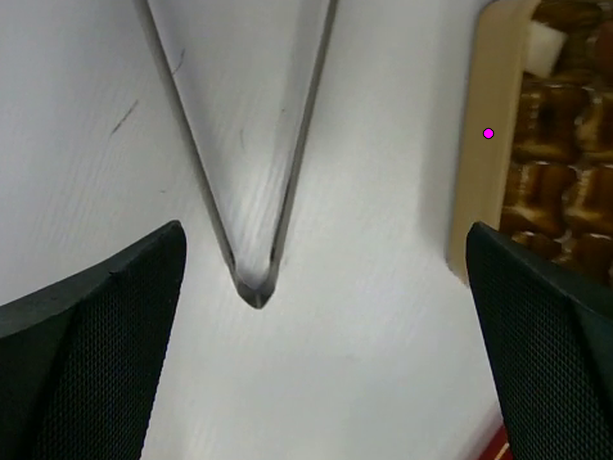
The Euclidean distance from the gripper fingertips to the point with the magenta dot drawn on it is 6.3 inches.
